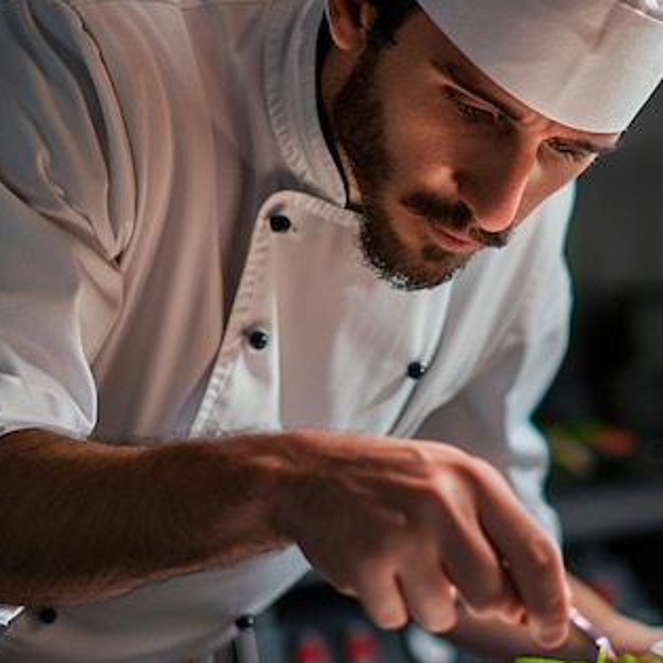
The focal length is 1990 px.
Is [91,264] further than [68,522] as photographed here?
Yes

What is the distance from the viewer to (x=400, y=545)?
1.19 m

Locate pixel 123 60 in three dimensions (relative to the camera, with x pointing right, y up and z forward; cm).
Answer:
(-20, 26, 189)

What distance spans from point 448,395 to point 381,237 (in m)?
0.41

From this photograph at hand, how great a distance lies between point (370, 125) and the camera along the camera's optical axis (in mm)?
1873

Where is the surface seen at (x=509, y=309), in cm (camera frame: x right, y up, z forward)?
(20, 2, 224)

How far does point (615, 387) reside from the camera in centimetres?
403

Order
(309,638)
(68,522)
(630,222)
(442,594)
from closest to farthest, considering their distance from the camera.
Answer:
1. (442,594)
2. (68,522)
3. (309,638)
4. (630,222)

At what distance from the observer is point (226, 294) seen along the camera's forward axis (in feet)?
6.60

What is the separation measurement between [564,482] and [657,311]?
0.98 meters

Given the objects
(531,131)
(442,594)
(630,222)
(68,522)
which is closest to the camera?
(442,594)

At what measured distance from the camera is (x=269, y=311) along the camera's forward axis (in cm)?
200

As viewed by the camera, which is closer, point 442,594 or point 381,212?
point 442,594

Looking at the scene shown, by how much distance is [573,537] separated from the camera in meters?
3.21

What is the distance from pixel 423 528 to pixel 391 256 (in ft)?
2.38

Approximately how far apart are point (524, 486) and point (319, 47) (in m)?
0.54

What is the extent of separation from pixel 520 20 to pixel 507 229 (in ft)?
0.62

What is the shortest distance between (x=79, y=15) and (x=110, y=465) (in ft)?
1.98

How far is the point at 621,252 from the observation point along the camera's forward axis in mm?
4508

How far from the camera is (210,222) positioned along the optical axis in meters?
1.97

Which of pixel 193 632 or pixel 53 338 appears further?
pixel 193 632

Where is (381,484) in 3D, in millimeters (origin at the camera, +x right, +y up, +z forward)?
(31, -94, 1228)

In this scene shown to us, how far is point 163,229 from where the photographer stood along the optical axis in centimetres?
195
